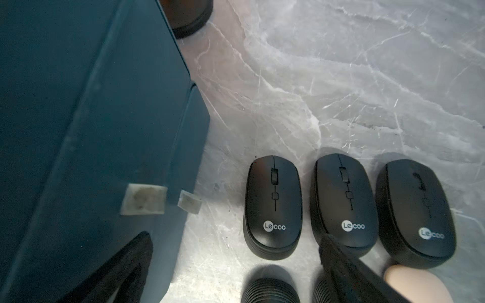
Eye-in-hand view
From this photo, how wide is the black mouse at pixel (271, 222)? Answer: Maybe 5.7 cm.
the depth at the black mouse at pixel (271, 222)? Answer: The camera is 16.4 cm from the black mouse at pixel (271, 222).
